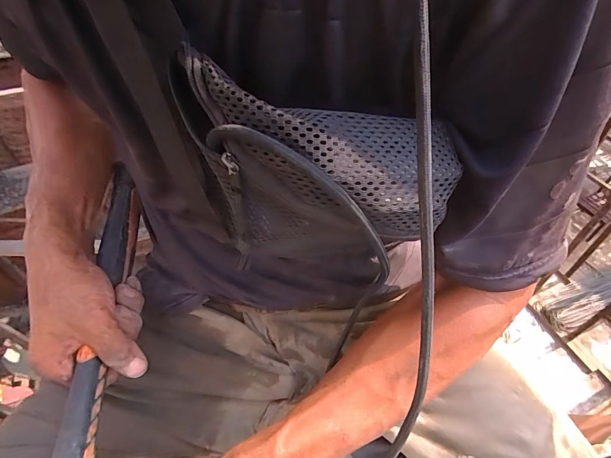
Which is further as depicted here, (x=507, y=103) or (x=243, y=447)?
(x=243, y=447)

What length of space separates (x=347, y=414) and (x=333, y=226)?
0.160 meters

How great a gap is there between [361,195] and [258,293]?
0.194 m

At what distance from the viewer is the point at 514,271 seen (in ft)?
0.720

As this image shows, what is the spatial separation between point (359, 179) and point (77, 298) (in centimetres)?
26.3

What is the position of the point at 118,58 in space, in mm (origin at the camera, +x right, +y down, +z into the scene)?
(-94, -87, 185)

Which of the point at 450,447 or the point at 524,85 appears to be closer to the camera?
the point at 524,85

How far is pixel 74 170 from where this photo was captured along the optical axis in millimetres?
360

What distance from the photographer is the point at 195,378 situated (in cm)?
35.3

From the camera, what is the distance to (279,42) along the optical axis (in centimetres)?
17.3

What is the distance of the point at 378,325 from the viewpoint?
0.938ft

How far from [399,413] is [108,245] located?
0.304 meters

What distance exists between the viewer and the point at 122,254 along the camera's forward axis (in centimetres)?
35.4

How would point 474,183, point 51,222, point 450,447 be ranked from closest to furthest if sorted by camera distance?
point 474,183
point 450,447
point 51,222

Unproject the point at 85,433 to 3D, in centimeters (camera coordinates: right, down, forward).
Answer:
(-16.5, 15.5, 27.9)

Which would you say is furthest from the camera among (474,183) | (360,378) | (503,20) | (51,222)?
(51,222)

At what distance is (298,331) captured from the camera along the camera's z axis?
33.8 cm

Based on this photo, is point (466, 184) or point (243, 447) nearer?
point (466, 184)

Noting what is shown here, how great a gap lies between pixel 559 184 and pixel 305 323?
24.7 cm

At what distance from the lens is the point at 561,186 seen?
18.4 centimetres

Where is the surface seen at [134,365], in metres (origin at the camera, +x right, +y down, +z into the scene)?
(-0.146, 0.118, 0.313)

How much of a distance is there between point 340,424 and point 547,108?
0.785 ft

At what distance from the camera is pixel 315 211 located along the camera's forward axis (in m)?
0.169
